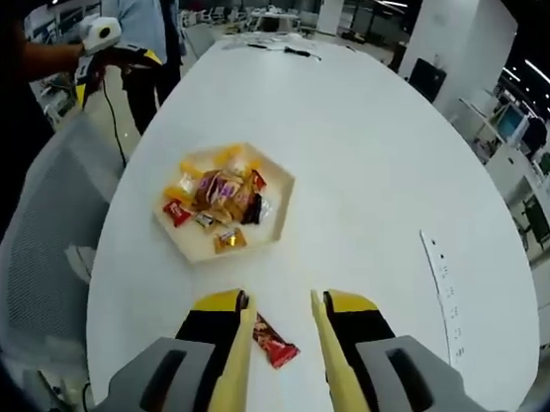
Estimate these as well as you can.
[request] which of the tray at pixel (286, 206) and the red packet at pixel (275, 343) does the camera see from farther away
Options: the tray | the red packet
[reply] the tray
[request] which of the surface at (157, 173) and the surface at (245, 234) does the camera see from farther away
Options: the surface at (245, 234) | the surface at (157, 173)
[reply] the surface at (157, 173)
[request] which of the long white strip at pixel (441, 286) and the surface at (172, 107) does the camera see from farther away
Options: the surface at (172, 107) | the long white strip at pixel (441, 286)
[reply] the surface at (172, 107)
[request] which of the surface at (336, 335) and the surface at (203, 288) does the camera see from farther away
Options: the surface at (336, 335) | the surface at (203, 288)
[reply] the surface at (203, 288)
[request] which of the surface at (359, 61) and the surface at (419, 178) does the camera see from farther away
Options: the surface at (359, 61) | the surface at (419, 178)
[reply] the surface at (359, 61)
